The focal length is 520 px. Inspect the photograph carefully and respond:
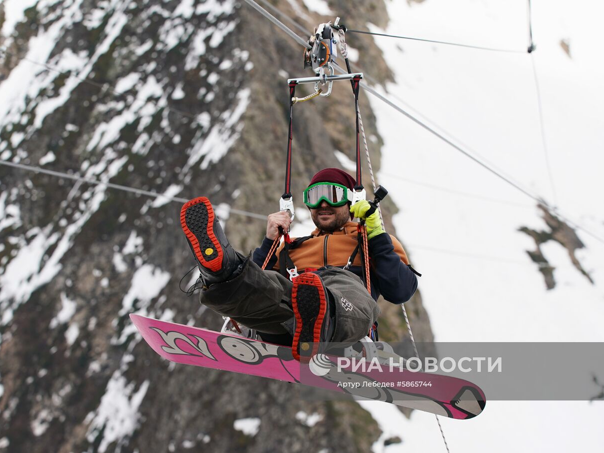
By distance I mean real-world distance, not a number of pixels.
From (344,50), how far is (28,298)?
928 cm

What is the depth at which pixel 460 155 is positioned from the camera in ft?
52.5

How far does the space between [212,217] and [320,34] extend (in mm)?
2807

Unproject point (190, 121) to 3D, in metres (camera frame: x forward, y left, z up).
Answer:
(12.12, 2.59, 2.45)

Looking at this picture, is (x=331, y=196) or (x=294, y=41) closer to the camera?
(x=331, y=196)

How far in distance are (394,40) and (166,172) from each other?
13.0m

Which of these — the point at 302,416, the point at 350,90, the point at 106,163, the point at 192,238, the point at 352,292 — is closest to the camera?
the point at 192,238

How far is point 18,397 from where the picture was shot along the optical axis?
9.90 m

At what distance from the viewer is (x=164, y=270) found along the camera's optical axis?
985 cm

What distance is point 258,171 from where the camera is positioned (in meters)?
10.3

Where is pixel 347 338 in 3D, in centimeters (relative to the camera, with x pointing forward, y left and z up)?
(317, -28, -68)

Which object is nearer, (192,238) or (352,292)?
(192,238)

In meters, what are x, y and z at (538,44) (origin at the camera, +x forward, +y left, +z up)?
(27.18, -12.28, 9.46)

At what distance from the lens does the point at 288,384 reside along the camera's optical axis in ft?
25.8

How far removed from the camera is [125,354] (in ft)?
30.5

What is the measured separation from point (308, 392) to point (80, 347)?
4.73m

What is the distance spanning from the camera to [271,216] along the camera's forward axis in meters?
4.14

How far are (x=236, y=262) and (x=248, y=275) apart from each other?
0.32 ft

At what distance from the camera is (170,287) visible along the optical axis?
30.9 ft

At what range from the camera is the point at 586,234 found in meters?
14.9

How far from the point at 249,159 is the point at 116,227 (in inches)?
133

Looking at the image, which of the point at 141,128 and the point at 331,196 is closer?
the point at 331,196

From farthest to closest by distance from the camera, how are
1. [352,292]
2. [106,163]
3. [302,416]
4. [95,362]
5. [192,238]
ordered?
[106,163] > [95,362] > [302,416] > [352,292] > [192,238]
